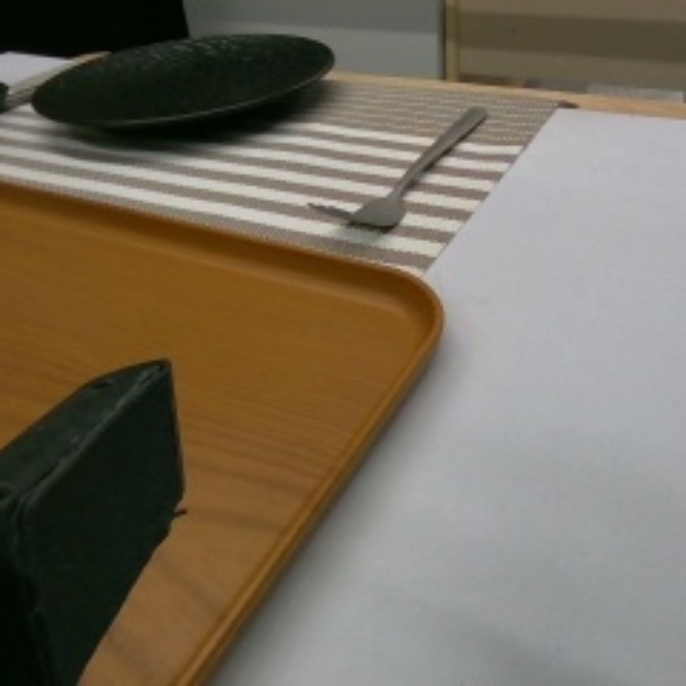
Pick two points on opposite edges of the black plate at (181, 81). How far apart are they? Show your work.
True size ≈ 20.2 cm
Opposite edges: (32, 99), (333, 65)
Apparent size = √((333 - 32)² + (99 - 65)²) = 303 px
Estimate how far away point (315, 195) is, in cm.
31.9
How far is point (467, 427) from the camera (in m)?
0.188
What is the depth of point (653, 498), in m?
0.164
